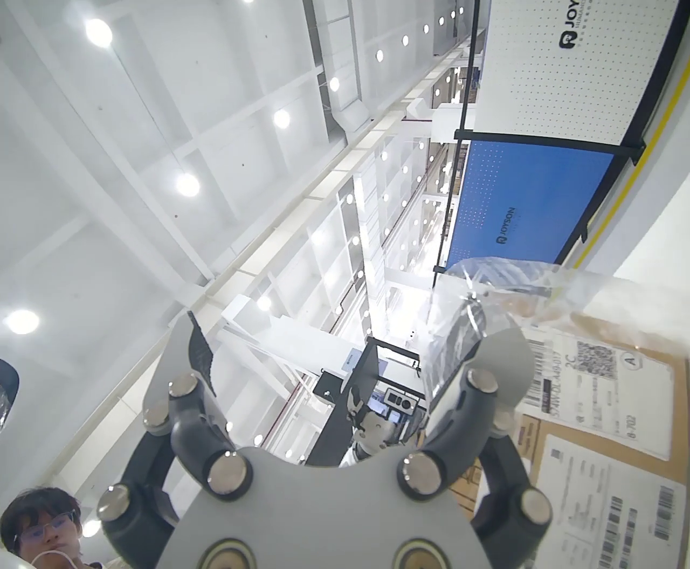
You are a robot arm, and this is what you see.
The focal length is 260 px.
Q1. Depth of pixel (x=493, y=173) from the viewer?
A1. 1949 millimeters.

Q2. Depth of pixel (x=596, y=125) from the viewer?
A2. 1455 millimeters.

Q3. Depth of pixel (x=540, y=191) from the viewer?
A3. 1869 millimeters.

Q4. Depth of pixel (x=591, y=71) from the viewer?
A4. 1291 millimeters.

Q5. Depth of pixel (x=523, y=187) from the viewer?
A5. 1916 millimeters.

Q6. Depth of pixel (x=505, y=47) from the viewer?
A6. 1421 millimeters.

